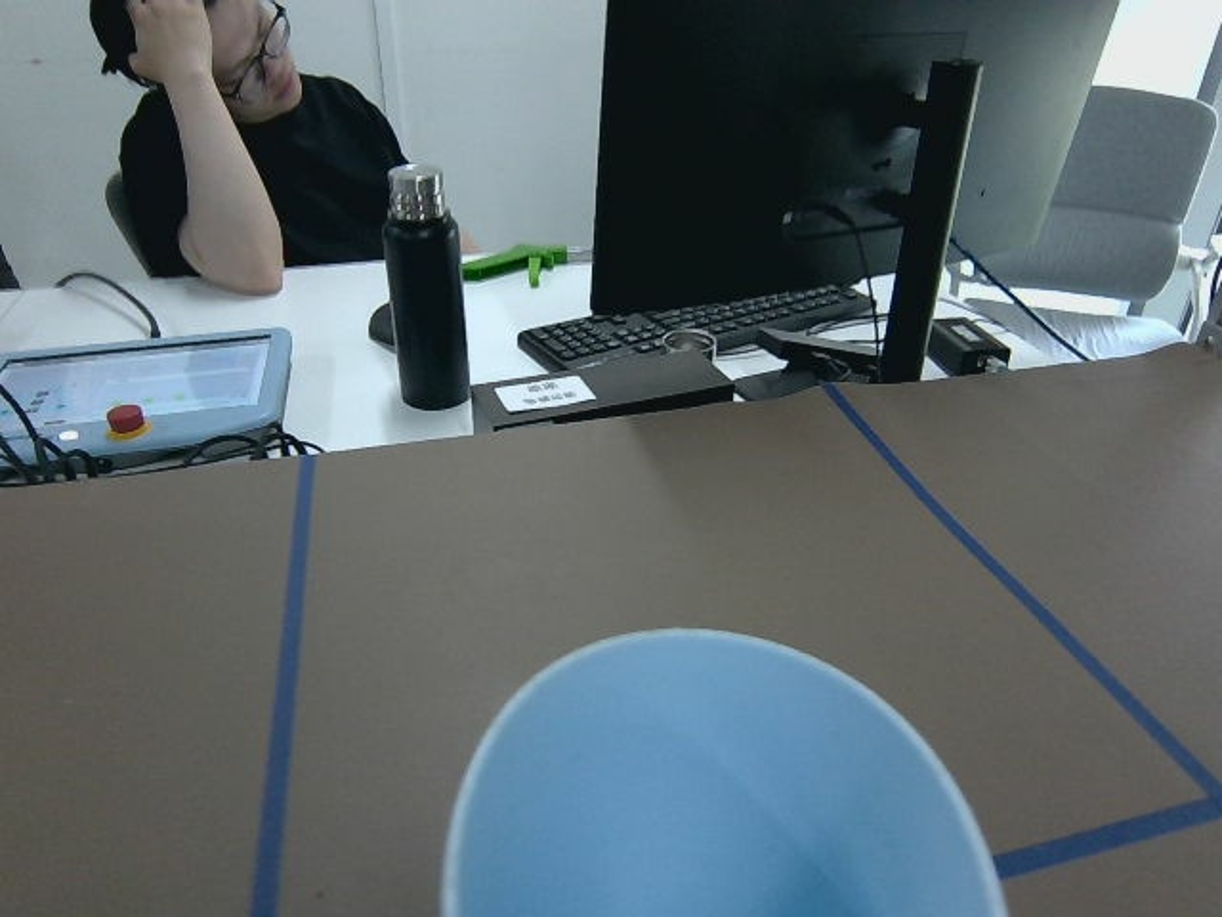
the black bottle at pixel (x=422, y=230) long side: 23 centimetres
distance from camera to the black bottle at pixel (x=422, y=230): 79 centimetres
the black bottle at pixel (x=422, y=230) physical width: 7 centimetres
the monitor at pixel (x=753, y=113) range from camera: 69 centimetres
